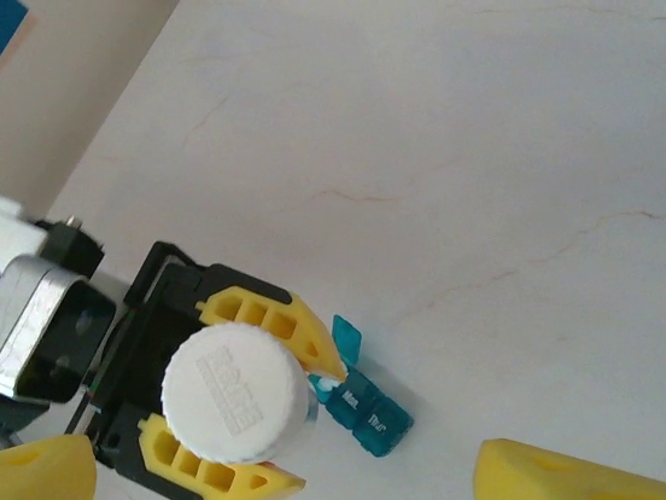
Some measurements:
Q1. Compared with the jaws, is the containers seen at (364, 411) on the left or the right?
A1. Going by the photo, right.

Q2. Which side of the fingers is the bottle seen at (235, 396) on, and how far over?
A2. Probably 1.4 centimeters to the left.

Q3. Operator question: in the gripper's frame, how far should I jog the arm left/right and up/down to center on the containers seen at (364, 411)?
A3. Move 6.3 centimeters to the right and 17.0 centimeters down.

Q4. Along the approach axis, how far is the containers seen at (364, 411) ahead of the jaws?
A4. It's 21.0 centimeters.

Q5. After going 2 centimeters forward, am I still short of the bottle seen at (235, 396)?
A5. yes

